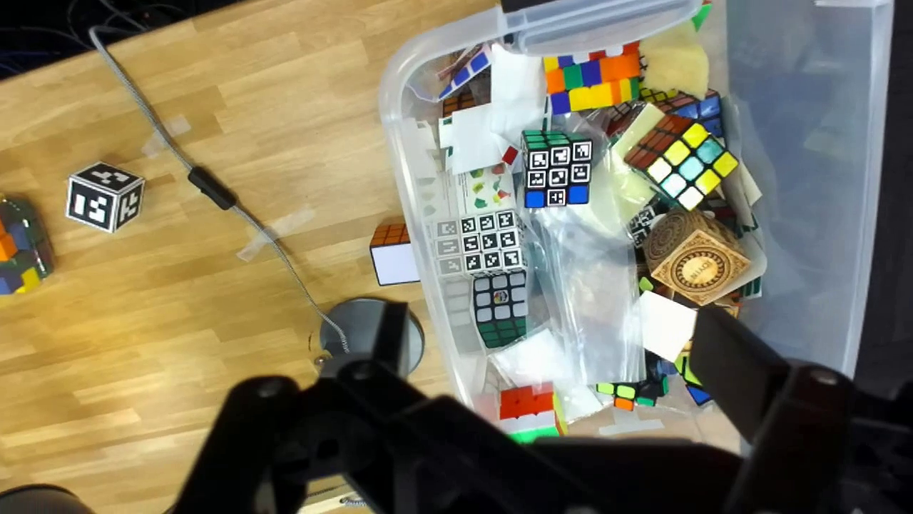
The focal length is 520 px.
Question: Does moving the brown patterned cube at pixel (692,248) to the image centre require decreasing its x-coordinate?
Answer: yes

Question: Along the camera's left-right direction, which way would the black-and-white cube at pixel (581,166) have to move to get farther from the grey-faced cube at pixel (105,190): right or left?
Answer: right

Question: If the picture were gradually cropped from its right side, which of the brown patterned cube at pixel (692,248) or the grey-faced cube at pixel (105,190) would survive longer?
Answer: the grey-faced cube

